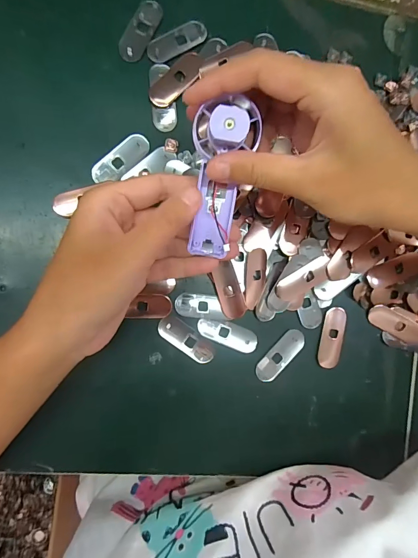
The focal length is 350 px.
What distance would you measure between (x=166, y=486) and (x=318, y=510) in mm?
173

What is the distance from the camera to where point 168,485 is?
34.7cm

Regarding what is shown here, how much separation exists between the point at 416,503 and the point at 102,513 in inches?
10.49

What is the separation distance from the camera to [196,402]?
0.285m

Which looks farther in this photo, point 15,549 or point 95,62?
point 15,549

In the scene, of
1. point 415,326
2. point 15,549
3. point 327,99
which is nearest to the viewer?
point 327,99

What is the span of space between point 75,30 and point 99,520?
0.410m

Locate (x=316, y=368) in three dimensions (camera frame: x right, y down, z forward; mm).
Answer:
(89, 74, 295)

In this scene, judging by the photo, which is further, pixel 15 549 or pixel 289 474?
pixel 15 549

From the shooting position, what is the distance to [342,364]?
301mm

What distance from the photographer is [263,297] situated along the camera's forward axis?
0.935 ft

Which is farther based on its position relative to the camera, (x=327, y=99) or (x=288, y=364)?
(x=288, y=364)

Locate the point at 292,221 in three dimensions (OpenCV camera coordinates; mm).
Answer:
(67, -46, 284)

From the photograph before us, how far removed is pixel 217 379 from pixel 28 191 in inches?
7.97

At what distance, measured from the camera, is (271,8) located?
11.25 inches

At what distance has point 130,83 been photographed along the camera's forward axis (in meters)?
0.267

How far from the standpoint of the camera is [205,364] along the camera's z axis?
27.9 centimetres

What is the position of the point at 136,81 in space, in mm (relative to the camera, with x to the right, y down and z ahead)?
(-56, -151, 268)

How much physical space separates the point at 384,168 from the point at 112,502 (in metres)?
0.368

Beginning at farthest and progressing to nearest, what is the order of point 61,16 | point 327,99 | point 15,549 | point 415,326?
point 15,549 > point 415,326 > point 61,16 > point 327,99

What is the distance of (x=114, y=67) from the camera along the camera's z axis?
0.871ft

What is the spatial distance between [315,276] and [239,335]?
0.253ft

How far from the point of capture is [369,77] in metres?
0.303
